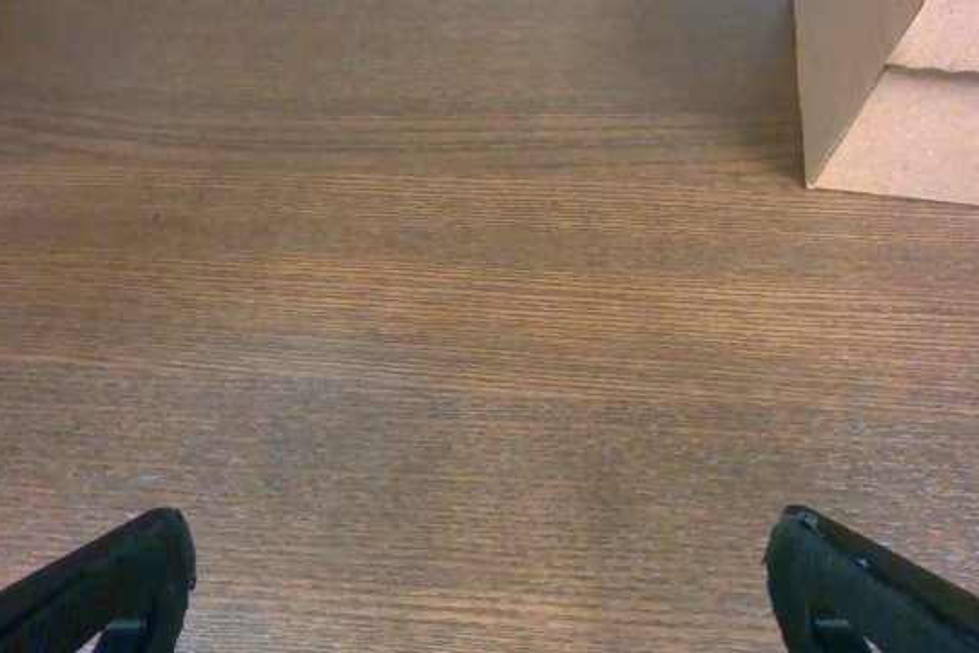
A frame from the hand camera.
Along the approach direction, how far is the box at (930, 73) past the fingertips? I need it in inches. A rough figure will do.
5 in.
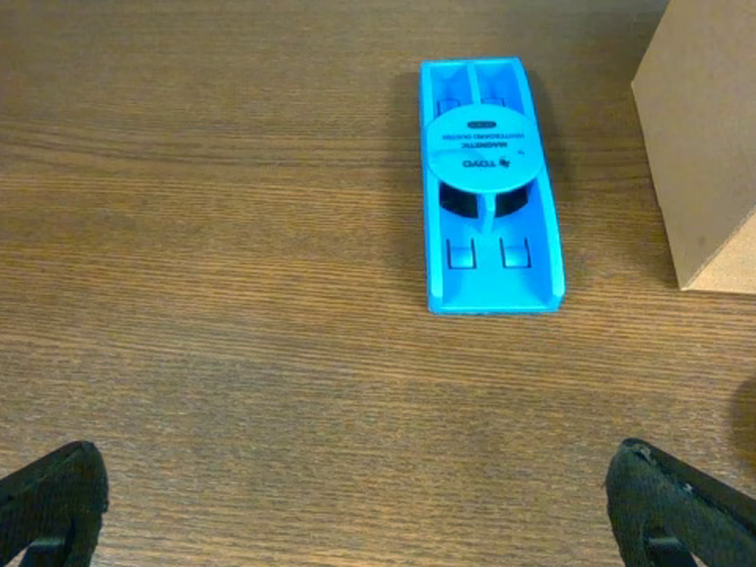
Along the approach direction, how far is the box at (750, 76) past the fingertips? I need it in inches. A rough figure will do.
5 in.
